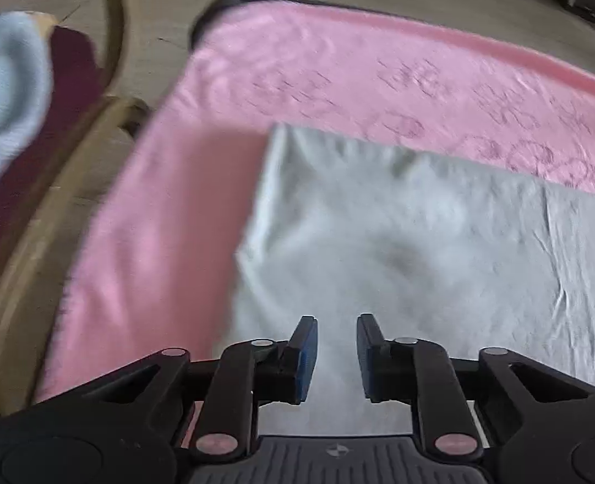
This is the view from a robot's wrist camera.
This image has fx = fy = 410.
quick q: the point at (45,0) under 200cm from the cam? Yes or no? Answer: yes
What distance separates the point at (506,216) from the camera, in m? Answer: roughly 0.241m
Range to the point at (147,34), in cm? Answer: roughly 100.8cm
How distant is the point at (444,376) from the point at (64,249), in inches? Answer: roughly 8.6in
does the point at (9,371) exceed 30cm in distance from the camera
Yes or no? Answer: no
